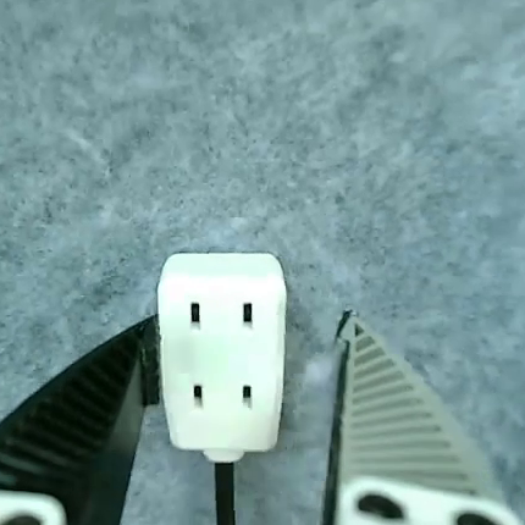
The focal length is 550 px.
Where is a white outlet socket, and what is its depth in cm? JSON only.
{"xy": [220, 354], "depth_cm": 13.1}
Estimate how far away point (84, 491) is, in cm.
8.3
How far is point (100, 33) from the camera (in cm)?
12.4
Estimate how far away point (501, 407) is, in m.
0.16
